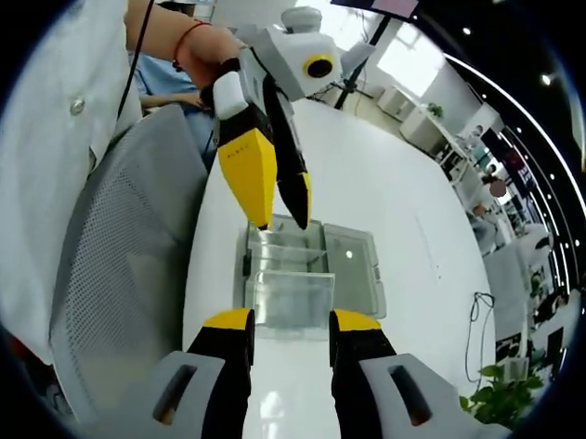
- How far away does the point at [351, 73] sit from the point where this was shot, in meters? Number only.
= 0.737
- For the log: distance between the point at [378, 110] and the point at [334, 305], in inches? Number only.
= 187.4
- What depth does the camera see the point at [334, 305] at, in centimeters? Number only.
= 26.8
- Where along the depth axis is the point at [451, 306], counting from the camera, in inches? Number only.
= 15.3
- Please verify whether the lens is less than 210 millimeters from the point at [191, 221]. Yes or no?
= no
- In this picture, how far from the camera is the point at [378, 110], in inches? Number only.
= 147.0
